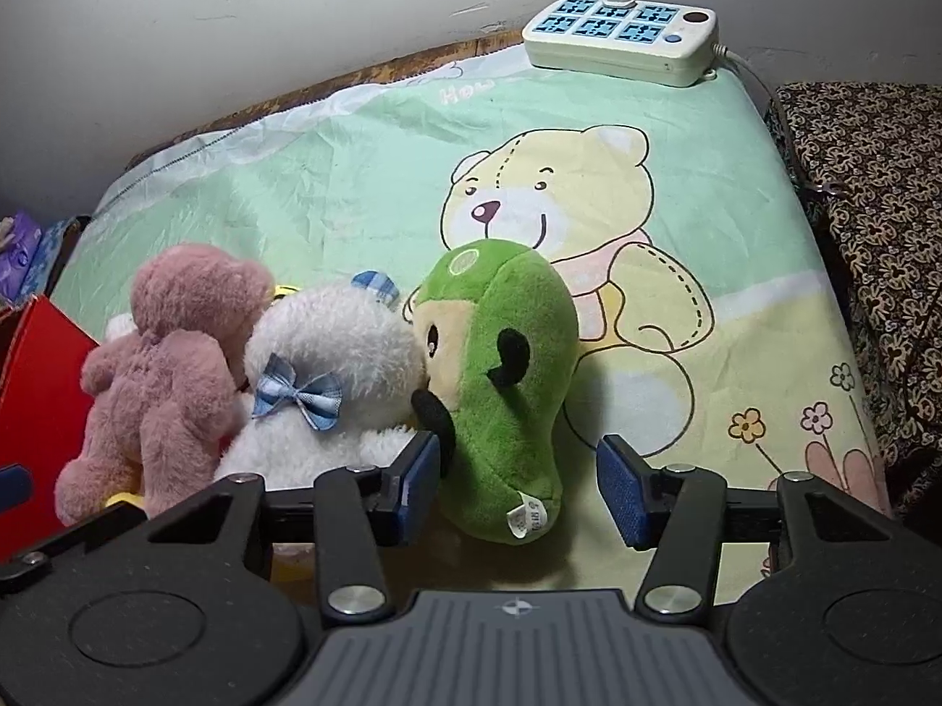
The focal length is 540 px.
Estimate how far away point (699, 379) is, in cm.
26.0
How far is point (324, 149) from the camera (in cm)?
45.6
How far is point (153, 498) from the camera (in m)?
0.176
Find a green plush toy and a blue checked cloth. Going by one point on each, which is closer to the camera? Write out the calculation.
Green plush toy: pixel (506, 300), depth ≈ 21.6 cm
Blue checked cloth: pixel (321, 398), depth ≈ 19.2 cm
Depths: 19.2 < 21.6
Closer to the camera: blue checked cloth
